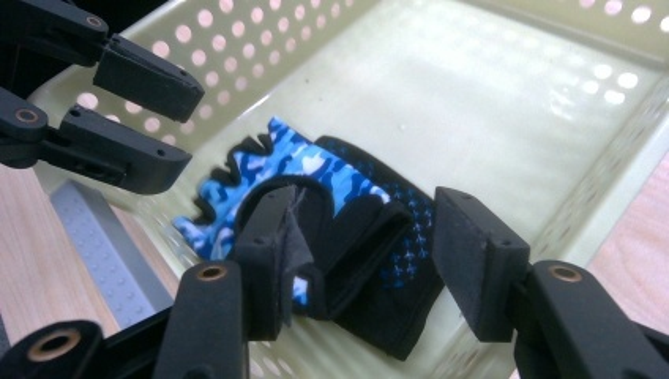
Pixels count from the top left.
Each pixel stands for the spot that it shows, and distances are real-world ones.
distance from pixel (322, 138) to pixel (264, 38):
7.9 cm
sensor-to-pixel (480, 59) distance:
23.0 cm
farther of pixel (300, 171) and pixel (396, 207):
Pixel (300, 171)
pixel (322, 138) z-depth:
21.2 cm
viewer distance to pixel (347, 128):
22.1 cm
